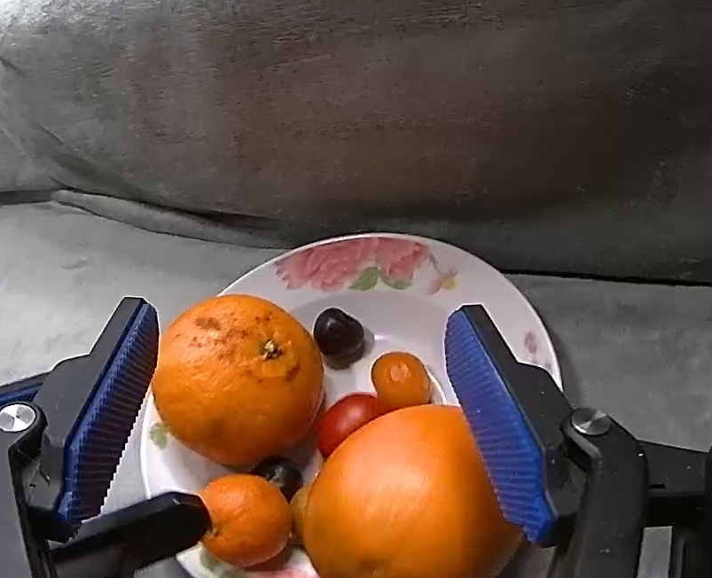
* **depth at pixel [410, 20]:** 0.17 meters.
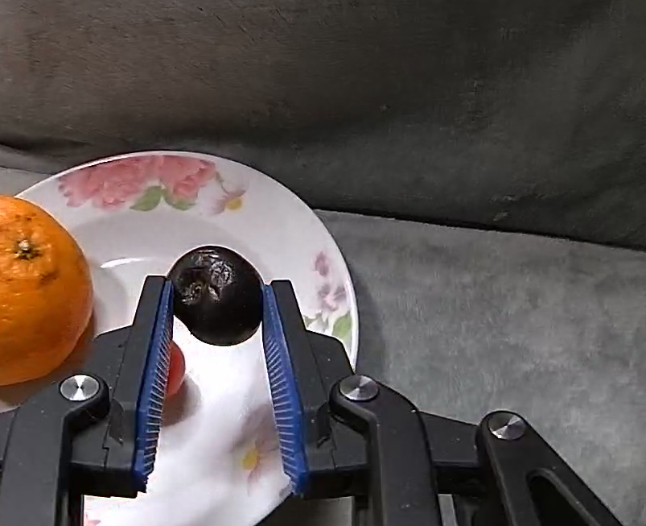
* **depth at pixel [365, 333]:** 0.19 meters.
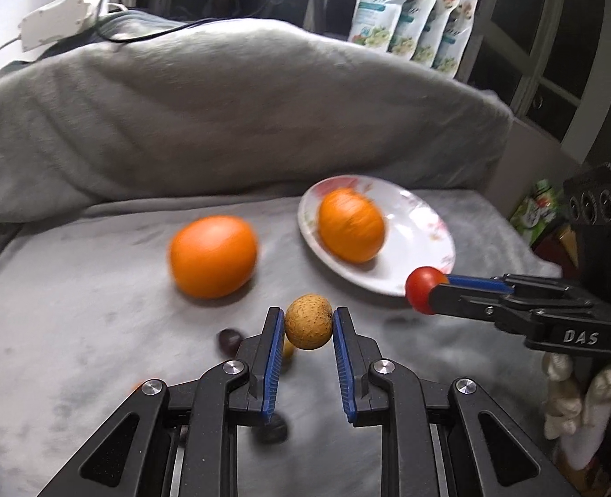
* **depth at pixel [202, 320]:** 0.20 meters.
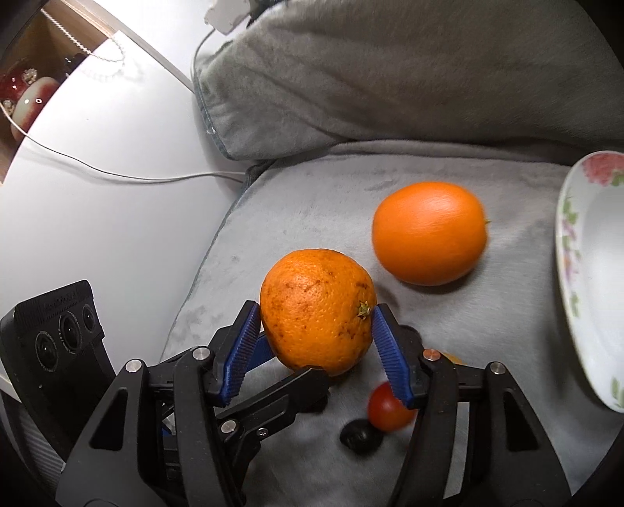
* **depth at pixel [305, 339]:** 0.10 meters.
